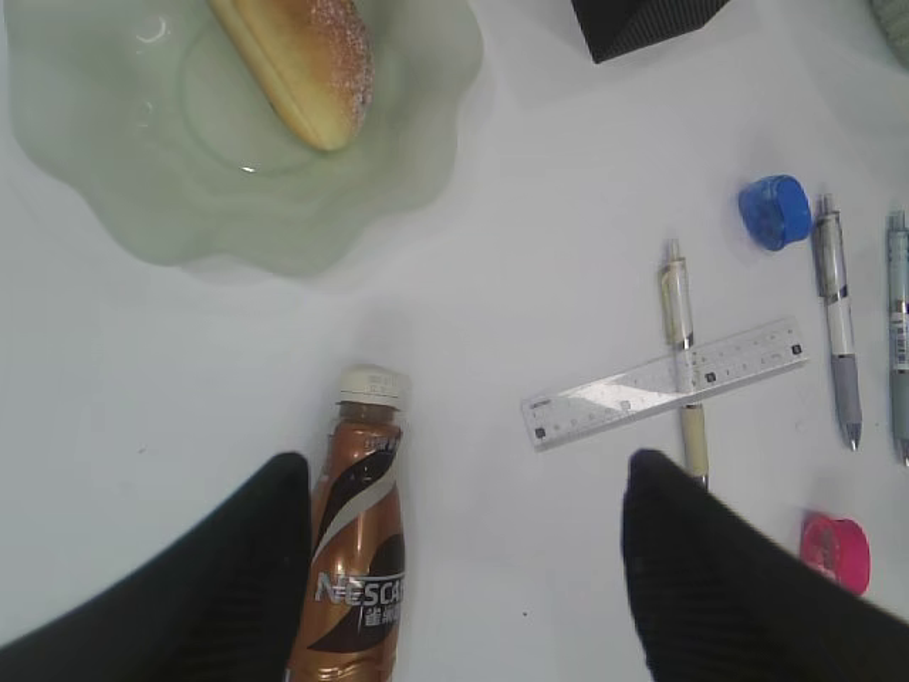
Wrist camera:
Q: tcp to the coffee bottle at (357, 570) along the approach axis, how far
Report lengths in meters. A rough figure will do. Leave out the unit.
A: 0.16
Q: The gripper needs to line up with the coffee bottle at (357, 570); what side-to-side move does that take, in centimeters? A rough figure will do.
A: 5 left
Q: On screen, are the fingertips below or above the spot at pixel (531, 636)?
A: above
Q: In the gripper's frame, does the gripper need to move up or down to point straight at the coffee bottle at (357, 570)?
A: down
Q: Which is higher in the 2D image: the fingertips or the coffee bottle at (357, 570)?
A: the fingertips
